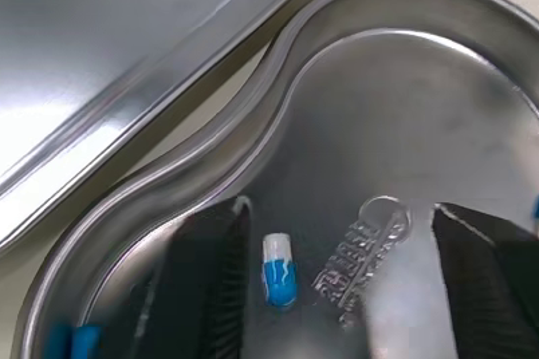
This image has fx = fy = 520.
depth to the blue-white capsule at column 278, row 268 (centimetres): 14.3
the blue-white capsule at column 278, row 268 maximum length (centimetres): 2.1
